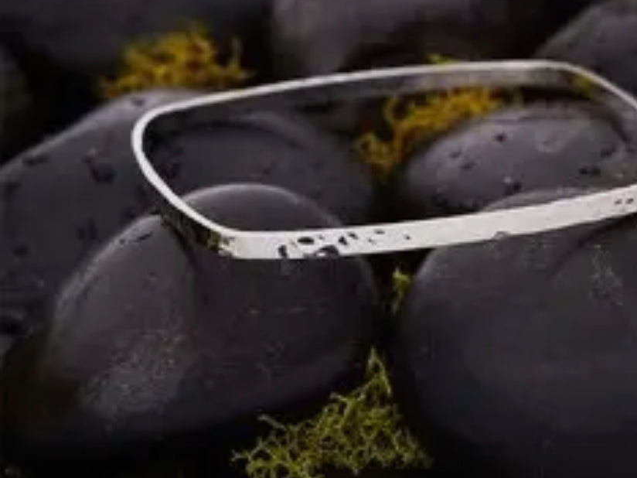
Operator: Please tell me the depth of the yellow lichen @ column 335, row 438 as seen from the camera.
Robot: Roughly 36.5 cm
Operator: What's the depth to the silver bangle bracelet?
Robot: Roughly 35.6 cm
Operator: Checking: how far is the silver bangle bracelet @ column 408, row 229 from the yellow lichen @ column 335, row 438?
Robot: Roughly 2.8 cm
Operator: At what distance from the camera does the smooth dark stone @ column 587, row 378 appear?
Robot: Roughly 34.9 cm
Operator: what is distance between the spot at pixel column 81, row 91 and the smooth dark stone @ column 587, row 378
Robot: Roughly 15.1 cm
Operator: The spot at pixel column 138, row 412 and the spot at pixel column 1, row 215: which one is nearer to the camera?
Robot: The spot at pixel column 138, row 412
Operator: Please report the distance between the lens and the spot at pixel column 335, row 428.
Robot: Roughly 36.4 cm
